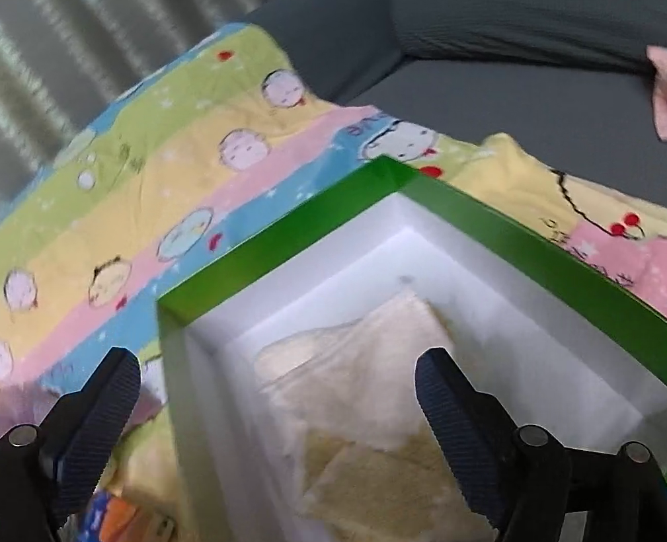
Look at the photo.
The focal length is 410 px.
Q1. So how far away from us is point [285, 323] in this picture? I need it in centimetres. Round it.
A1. Approx. 31 centimeters.

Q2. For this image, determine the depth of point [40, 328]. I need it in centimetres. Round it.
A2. Approx. 54 centimeters.

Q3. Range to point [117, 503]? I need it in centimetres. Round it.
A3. Approx. 23 centimeters.

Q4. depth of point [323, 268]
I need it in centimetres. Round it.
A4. Approx. 32 centimeters.

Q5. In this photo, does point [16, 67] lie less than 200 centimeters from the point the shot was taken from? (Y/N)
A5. Y.

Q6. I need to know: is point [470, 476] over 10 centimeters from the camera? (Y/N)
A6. N.

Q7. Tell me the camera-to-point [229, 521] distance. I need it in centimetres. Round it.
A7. Approx. 16 centimeters.

